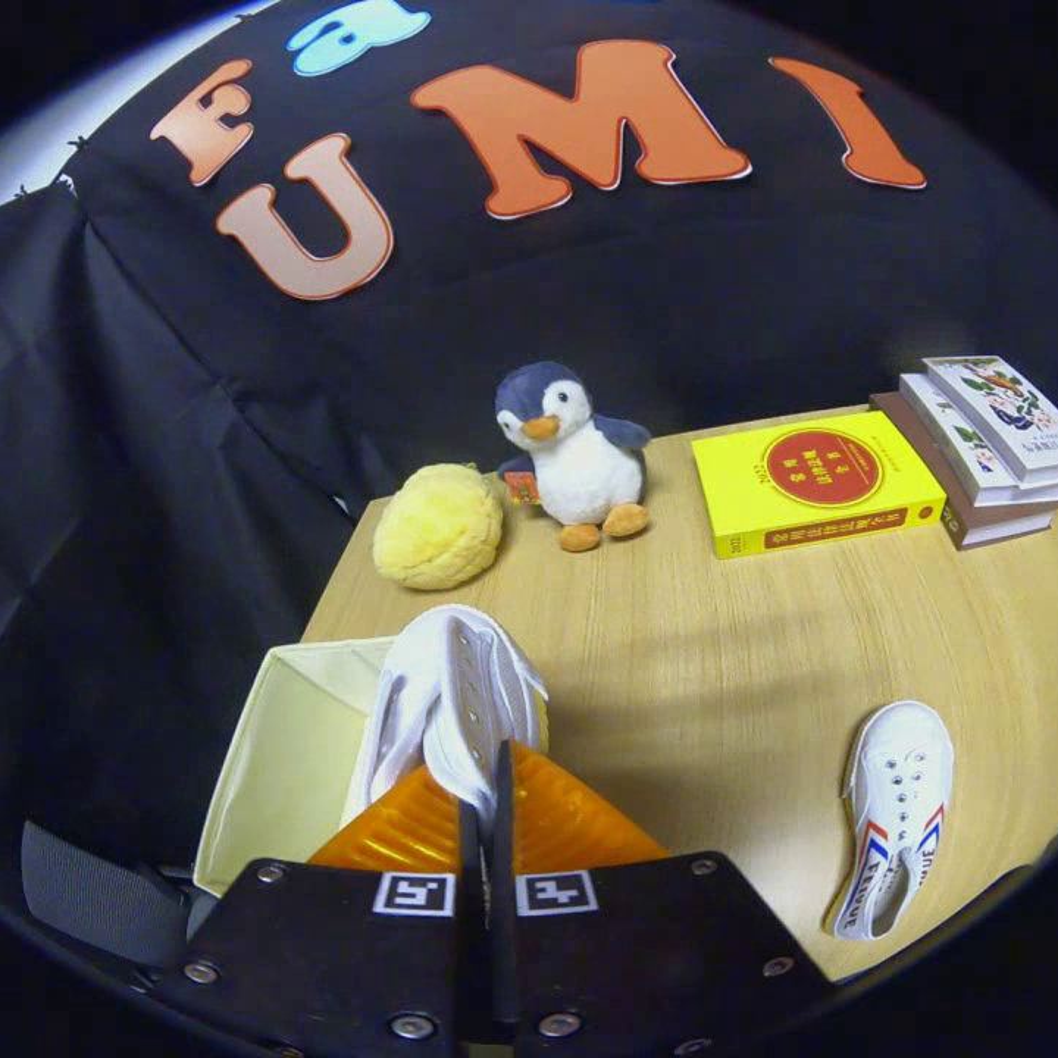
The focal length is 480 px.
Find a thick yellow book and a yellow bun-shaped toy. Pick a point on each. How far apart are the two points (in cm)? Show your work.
Thick yellow book: at (817, 479), depth ~ 40.4 cm
Yellow bun-shaped toy: at (440, 526), depth ~ 51.9 cm
Gap across the image ~ 39.2 cm
Depth gap = 51.9 - 40.4 = 11.5 cm
Distance = sqrt(gap across the image**2 + depth gap**2) = sqrt(39.2**2 + 11.5**2) = 40.9 cm
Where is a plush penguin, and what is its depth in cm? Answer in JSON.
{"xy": [582, 445], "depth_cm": 47.8}
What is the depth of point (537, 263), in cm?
56.0
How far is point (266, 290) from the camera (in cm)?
69.8
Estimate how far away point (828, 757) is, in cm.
26.2
